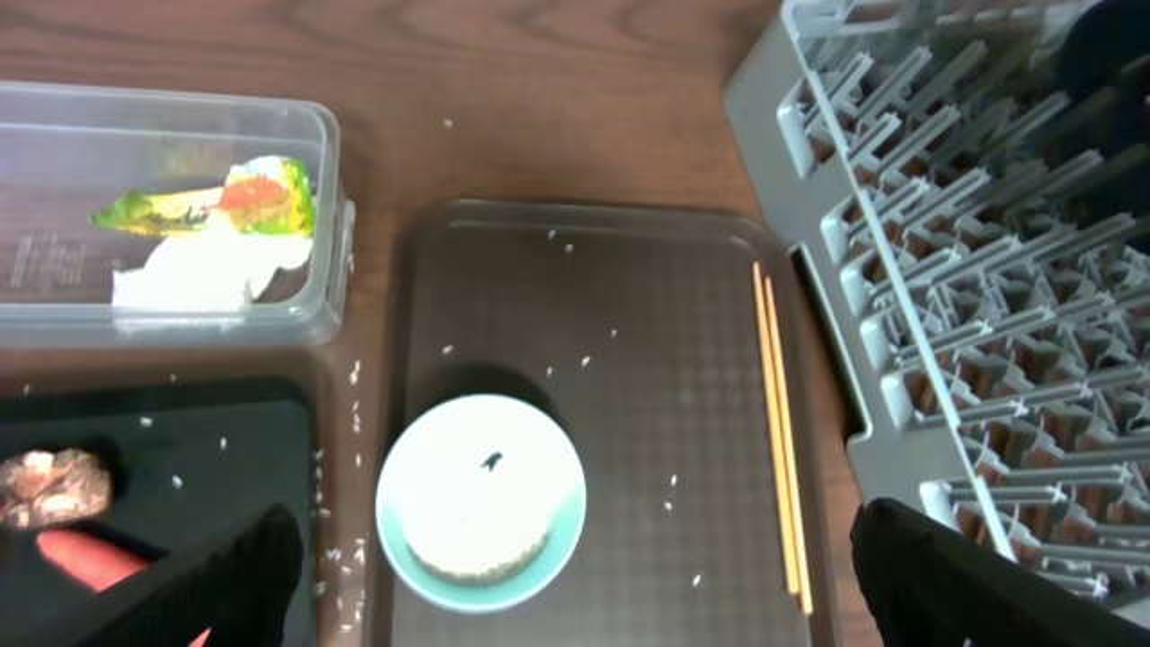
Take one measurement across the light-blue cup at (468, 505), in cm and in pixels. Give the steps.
Real size ≈ 12.1 cm
Endpoints: (376, 505), (584, 505)
Apparent size = 584 − 376 = 208 px
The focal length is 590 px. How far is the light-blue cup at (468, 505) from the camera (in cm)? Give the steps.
Distance = focal length × real size / apparent size = 590 × 12.1 / 208 = 34.3 cm
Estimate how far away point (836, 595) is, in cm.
39.9
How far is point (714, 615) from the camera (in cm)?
38.1
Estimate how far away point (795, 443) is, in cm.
42.3
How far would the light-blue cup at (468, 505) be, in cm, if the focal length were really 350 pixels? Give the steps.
Distance = focal length × real size / apparent size = 350 × 12.1 / 208 = 20.4 cm
